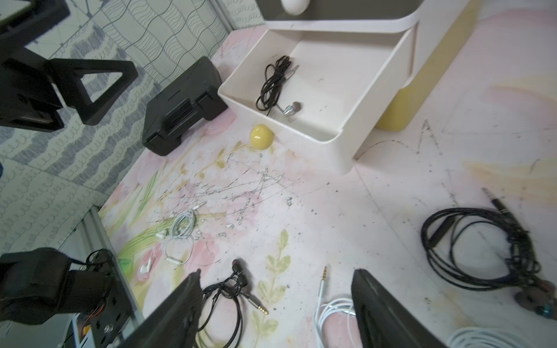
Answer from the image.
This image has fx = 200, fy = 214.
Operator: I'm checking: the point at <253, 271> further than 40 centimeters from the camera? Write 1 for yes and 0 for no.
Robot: 0
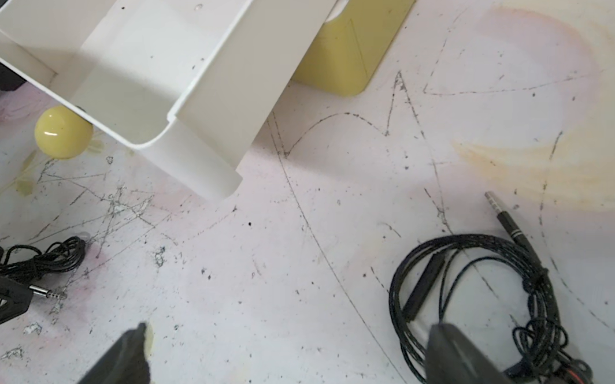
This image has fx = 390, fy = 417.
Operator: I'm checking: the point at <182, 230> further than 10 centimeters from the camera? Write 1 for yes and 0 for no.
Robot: 1
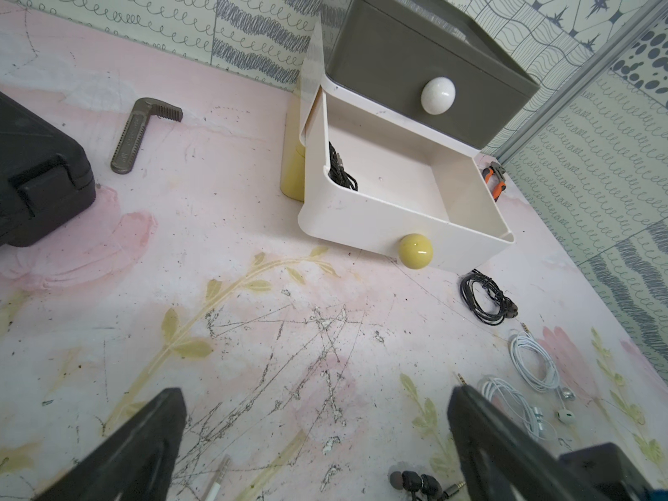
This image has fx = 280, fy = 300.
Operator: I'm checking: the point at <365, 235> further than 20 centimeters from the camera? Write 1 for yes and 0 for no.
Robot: 1
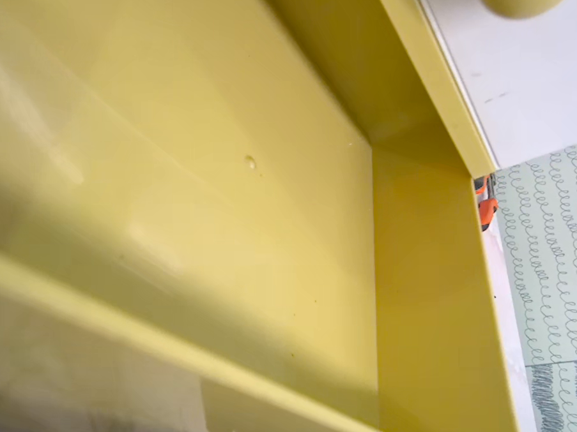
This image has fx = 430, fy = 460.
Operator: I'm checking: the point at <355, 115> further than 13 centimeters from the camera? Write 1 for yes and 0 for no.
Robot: 1
